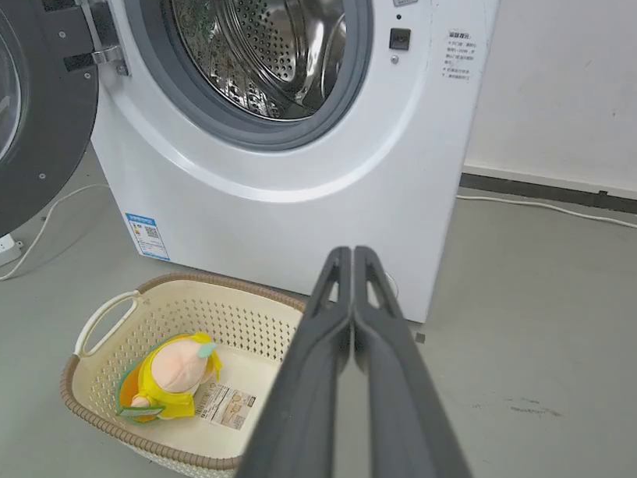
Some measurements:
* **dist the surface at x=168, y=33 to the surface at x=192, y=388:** 500 millimetres
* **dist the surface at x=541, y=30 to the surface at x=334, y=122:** 597 millimetres
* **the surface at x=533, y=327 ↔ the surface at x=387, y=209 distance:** 392 millimetres
